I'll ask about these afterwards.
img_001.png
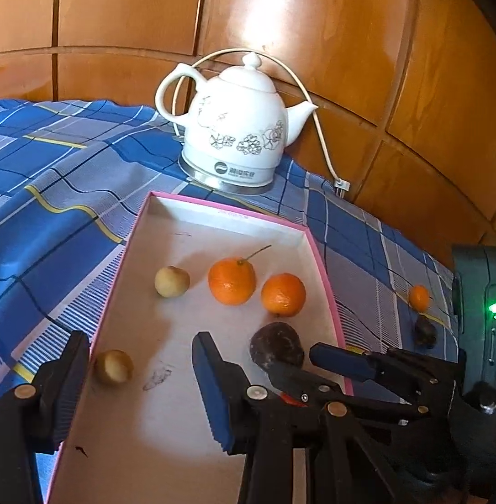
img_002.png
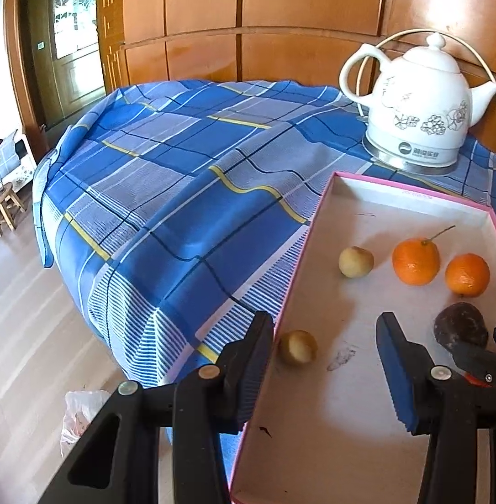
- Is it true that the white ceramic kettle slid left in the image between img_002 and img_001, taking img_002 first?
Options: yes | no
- yes
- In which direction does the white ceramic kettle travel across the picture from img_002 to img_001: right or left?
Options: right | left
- left
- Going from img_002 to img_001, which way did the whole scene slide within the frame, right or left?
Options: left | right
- left
